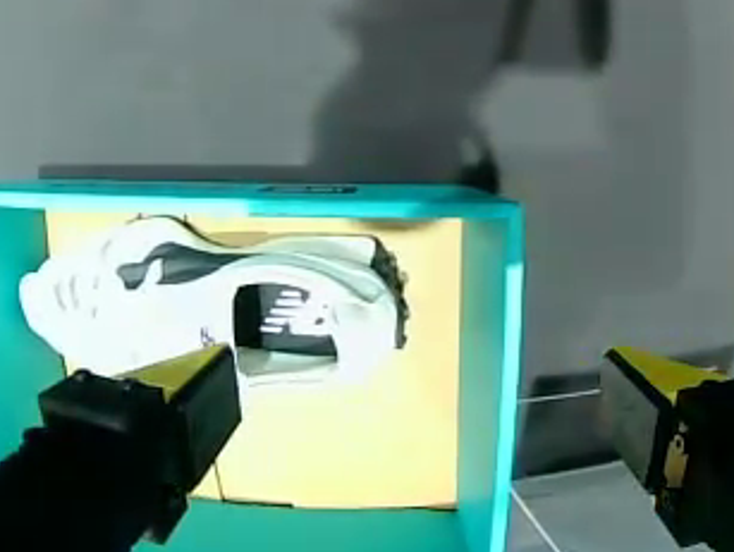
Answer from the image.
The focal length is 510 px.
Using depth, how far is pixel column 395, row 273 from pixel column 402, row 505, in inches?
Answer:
~8.7in.
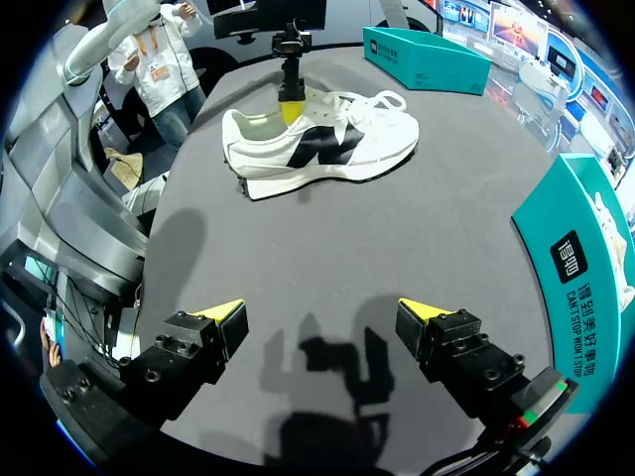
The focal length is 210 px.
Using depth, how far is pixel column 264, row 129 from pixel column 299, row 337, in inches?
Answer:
~10.4in.
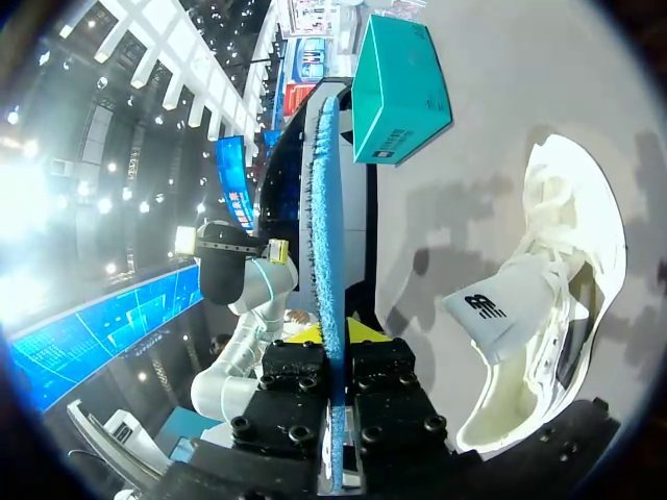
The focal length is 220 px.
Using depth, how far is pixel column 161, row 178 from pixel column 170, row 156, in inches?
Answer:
~24.7in.
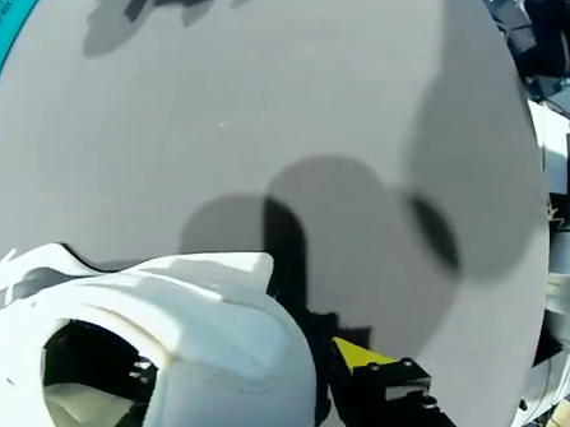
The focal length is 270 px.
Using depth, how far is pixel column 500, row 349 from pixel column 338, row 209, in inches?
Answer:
~6.8in.
